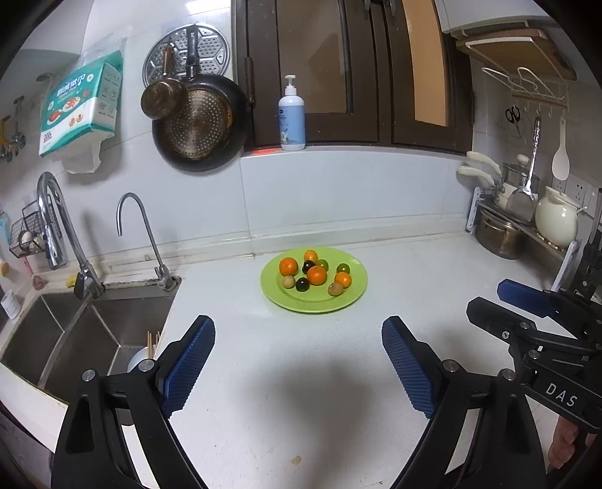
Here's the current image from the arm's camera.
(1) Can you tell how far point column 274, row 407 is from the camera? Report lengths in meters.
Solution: Depth: 0.251 m.
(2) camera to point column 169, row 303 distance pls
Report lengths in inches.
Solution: The depth is 19.1 in.
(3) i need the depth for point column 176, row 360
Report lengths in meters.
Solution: Roughly 0.074 m from the viewpoint.
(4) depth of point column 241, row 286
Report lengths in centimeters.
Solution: That's 47.7 cm.
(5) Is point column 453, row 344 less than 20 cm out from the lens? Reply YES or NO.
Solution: NO
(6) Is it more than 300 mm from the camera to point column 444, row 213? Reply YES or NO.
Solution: YES
